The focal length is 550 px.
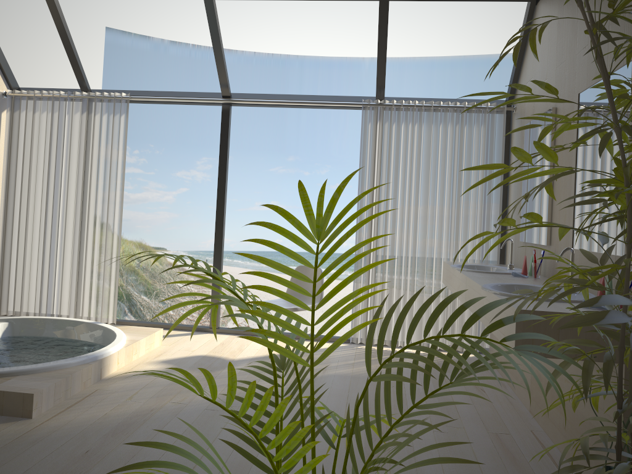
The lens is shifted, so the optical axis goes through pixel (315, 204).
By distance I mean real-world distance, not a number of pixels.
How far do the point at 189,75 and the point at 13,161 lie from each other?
1014cm

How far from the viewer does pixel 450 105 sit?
457 centimetres

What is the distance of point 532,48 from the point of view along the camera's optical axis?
1.18 metres

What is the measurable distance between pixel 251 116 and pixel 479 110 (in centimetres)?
1112

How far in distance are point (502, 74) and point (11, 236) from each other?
1242 centimetres

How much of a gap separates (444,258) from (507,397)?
137cm

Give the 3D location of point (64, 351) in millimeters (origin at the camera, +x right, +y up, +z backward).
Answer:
(-1812, -1061, -3936)

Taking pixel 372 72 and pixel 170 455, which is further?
pixel 372 72

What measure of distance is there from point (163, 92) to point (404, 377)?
4583mm

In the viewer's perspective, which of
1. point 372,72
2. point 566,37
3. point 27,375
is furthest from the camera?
point 372,72

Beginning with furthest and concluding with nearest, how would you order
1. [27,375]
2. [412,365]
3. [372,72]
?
[372,72]
[27,375]
[412,365]

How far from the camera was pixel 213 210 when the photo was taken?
1487 centimetres

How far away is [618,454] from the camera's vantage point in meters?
0.97

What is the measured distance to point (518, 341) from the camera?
2076 mm

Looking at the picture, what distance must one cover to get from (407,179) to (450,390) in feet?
5.80

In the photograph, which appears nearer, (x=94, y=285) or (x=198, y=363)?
(x=198, y=363)

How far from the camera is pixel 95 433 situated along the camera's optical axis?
2600 millimetres

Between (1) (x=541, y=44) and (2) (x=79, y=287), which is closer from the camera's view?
(1) (x=541, y=44)

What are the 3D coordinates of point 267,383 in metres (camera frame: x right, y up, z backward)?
(-0.31, -1.15, -3.50)

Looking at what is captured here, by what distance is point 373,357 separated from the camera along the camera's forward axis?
14.1 feet

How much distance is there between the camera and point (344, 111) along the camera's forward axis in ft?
49.6

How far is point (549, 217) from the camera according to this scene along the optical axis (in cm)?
341

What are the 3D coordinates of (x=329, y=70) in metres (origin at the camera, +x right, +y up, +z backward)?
(0.37, 3.72, -15.20)
